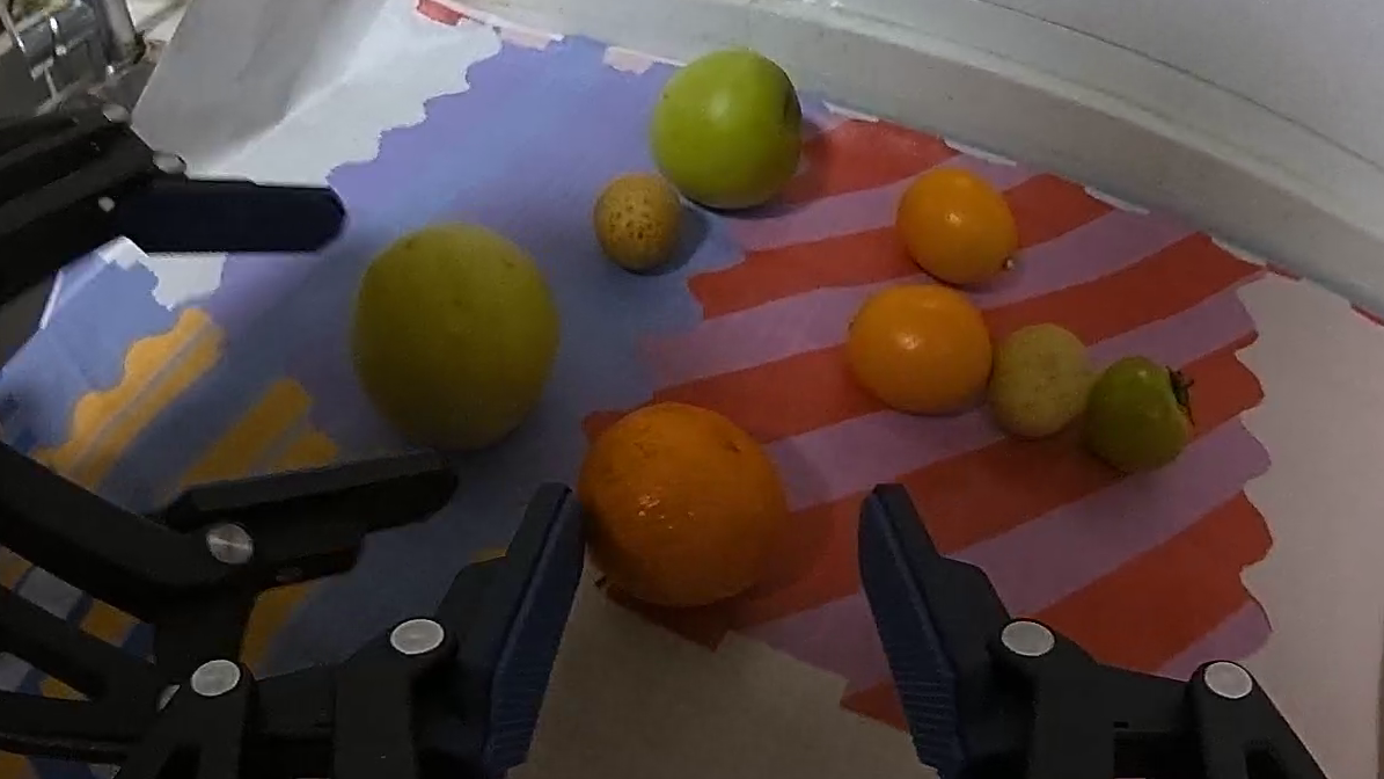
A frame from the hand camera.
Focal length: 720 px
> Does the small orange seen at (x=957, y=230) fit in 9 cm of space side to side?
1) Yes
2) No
1)
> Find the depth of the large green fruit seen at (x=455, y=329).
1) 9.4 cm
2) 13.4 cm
2)
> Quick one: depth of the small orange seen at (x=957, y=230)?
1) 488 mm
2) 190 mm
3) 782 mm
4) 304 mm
2)
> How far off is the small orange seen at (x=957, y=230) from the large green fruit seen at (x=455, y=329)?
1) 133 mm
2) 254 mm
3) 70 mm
1)
